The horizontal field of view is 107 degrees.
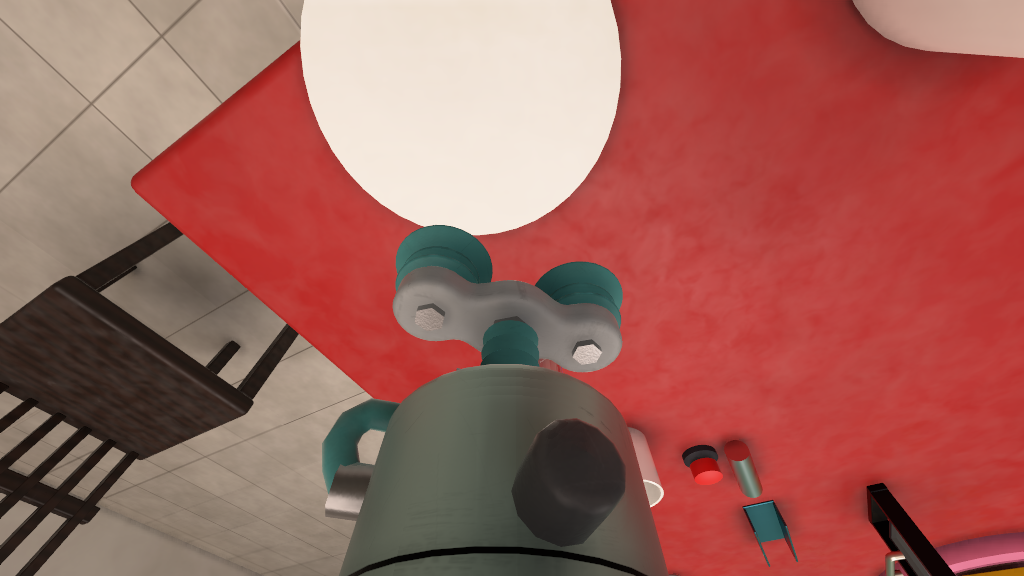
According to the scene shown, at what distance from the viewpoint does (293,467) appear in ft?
6.908

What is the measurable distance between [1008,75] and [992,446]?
0.654 m

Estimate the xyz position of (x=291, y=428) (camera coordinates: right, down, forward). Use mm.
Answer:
(-1099, 700, 1900)

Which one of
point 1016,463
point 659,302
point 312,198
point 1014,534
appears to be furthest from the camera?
point 1014,534

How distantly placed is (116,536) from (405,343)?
3.354 meters

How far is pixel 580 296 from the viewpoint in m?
0.119

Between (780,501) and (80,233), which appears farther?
(80,233)

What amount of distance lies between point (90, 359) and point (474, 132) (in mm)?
1202

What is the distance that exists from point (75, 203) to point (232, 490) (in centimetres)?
181.6

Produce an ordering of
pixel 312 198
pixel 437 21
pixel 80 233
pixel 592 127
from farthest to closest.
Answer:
pixel 80 233 > pixel 312 198 > pixel 592 127 > pixel 437 21

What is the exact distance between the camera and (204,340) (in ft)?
5.132

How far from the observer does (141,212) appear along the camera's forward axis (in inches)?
48.86

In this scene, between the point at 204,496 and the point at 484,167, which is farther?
the point at 204,496

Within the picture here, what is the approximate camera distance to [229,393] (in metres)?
1.035

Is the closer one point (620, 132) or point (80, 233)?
point (620, 132)

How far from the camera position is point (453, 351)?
0.526m

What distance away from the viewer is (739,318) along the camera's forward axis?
0.485 m

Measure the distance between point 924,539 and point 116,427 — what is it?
6.136 ft

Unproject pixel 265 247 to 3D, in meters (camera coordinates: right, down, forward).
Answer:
(-0.282, -0.046, 0.436)

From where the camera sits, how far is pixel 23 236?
129.9 cm

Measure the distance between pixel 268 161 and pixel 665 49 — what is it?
383 millimetres

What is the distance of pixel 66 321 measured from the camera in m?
0.864

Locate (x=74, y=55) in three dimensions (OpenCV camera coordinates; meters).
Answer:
(-1.136, -0.604, 0.990)
